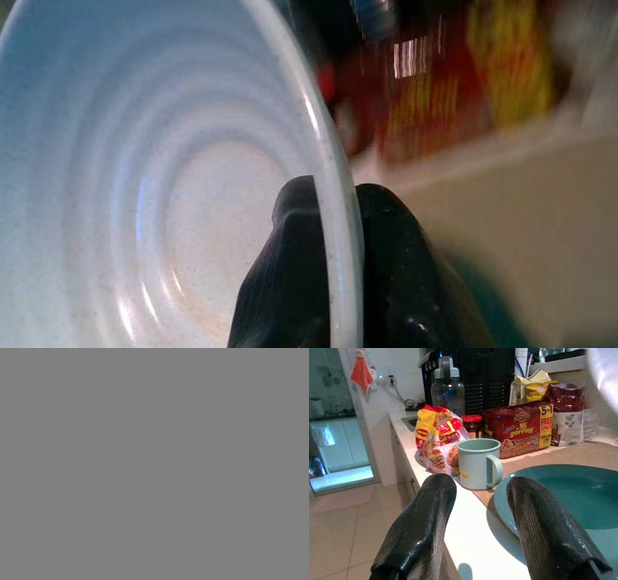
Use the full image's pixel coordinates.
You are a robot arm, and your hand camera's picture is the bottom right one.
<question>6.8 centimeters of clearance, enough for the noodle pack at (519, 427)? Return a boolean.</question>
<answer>False</answer>
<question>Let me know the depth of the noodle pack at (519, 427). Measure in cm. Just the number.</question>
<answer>48.4</answer>
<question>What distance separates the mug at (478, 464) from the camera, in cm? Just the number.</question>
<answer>33.9</answer>
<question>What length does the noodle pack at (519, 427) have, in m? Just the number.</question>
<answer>0.181</answer>
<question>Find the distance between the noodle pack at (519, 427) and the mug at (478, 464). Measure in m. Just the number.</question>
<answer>0.202</answer>
